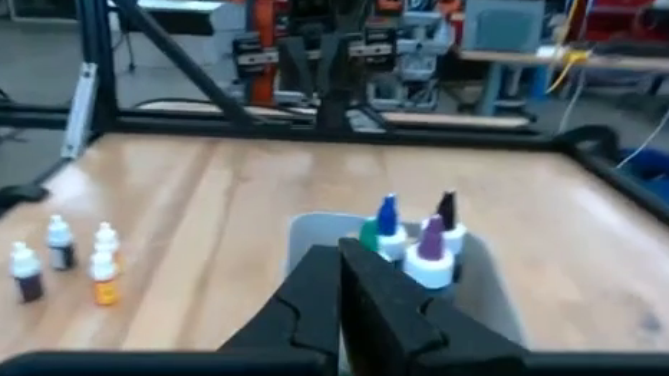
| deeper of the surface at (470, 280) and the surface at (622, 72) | surface at (622, 72) |
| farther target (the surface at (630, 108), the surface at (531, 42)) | surface at (630, 108) |
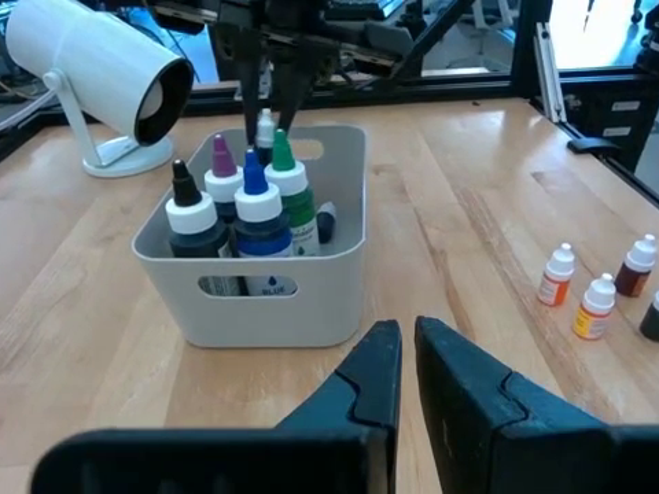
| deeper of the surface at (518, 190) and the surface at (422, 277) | surface at (518, 190) |
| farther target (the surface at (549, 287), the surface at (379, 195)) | surface at (379, 195) |
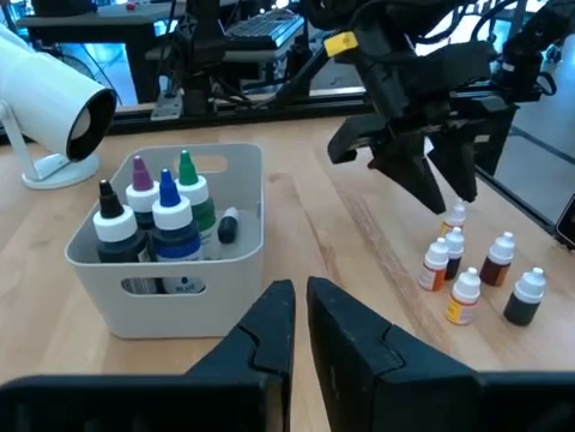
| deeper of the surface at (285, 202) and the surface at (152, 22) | surface at (152, 22) |
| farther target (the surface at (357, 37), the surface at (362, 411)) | surface at (357, 37) |
